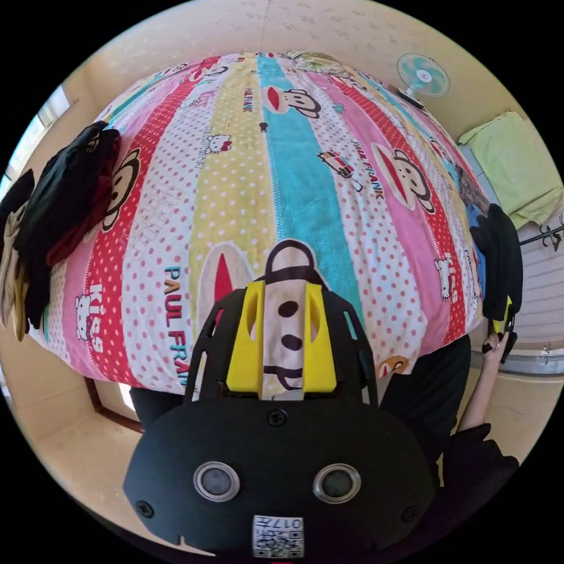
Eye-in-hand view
Taking 0.5 meters as the threshold, is point [274, 327] beyond it from the camera? Answer: no
Taking 0.56 meters as the threshold, is point [387, 254] beyond it from the camera? Answer: no
Taking 0.1 meters as the threshold, is point [309, 413] beyond it from the camera? Answer: no
Taking 0.1 meters as the threshold, is point [242, 245] beyond it from the camera? Answer: yes
